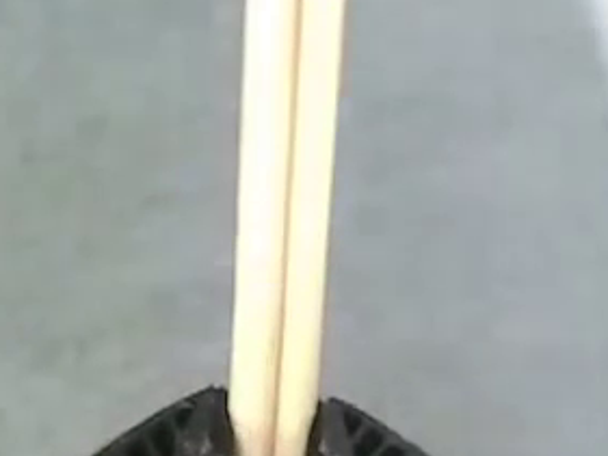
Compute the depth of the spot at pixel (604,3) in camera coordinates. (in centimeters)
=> 39.5 centimeters
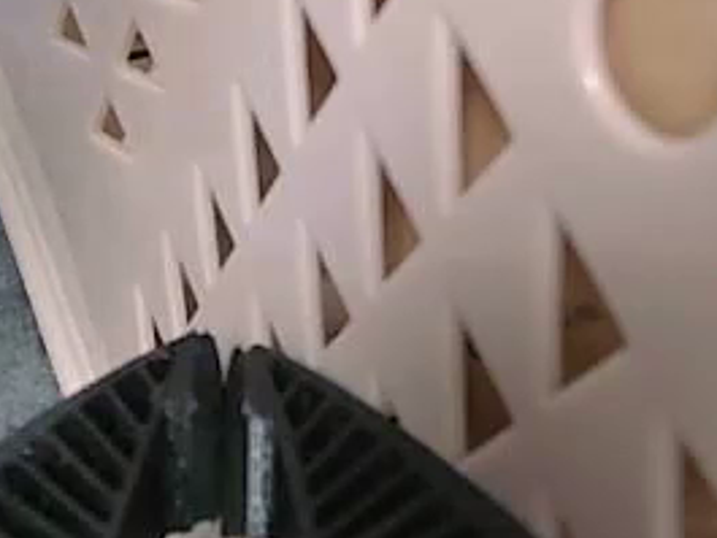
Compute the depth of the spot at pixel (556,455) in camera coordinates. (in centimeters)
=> 10.0 centimeters
